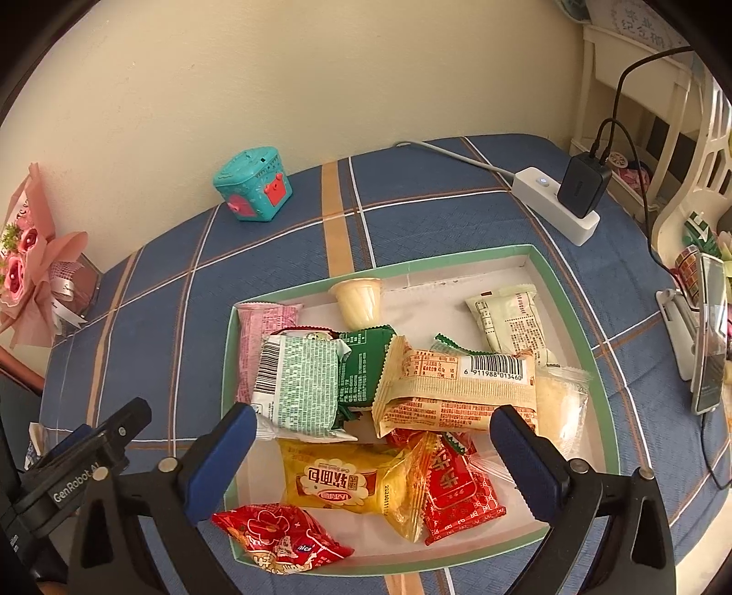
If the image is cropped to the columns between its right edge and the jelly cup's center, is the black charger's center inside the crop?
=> Yes.
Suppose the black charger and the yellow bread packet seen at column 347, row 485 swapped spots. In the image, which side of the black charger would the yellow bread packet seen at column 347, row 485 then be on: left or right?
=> Right.
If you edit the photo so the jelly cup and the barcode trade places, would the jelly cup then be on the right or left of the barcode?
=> Right.
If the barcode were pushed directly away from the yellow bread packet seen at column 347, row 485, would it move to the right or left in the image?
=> Right.
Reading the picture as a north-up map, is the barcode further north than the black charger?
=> No.
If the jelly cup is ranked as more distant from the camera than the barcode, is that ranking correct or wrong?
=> Correct.
